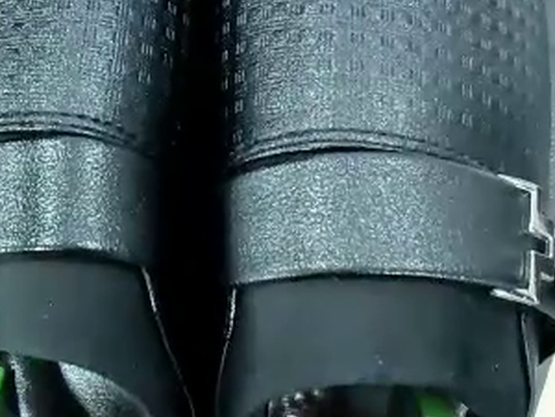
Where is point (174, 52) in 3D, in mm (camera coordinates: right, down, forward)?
(-20, -32, 133)

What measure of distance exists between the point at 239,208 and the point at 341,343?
0.032m

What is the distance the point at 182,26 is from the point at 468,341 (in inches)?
3.31

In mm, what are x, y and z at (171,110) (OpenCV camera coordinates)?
(-21, -19, 131)

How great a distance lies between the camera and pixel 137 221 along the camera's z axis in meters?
0.120

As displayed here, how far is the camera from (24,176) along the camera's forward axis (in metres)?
0.113

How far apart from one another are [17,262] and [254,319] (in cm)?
4.3

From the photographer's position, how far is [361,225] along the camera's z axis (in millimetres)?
117

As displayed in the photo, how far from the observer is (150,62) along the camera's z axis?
127 millimetres

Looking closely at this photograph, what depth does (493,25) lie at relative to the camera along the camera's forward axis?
0.130 m

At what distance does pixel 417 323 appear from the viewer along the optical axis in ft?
0.374

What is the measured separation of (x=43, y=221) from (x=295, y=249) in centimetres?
4.4

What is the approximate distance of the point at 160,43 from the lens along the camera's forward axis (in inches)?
5.10

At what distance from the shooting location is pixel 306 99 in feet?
0.405

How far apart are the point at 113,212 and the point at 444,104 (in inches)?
2.54

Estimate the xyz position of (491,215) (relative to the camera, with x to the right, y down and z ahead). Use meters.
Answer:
(0.040, 0.001, 0.120)

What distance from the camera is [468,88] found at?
0.413ft

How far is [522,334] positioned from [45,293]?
8.9cm
